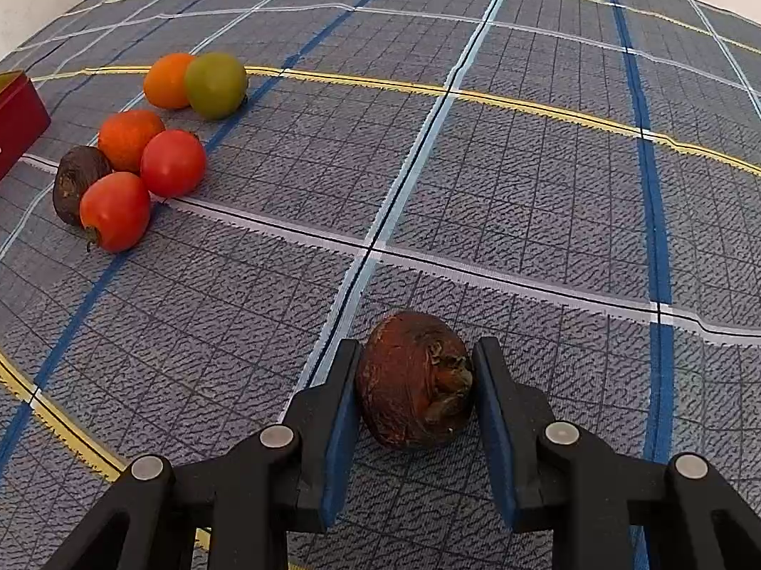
### To focus on the orange fruit located at (x=163, y=86) instead of the dark brown fruit located at (x=416, y=378), should a photographer set the lens nearer or farther?
farther

### If the dark brown fruit located at (x=416, y=378) is towed to the left on screen, is it being pulled toward the green fruit located at (x=214, y=77)?
yes

### If the lens is focused on the dark brown fruit located at (x=416, y=378), should I tell the photographer to turn the focus nearer or farther to sharpen the green fruit located at (x=214, y=77)?
farther

### To approach the dark brown fruit located at (x=416, y=378) from the side facing the green fruit located at (x=214, y=77), do I come in from the right or left, in the camera view?
left

### If the camera swivels sideways, in which direction, left or right, does the orange fruit located at (x=163, y=86) get centred before it is lost?
left

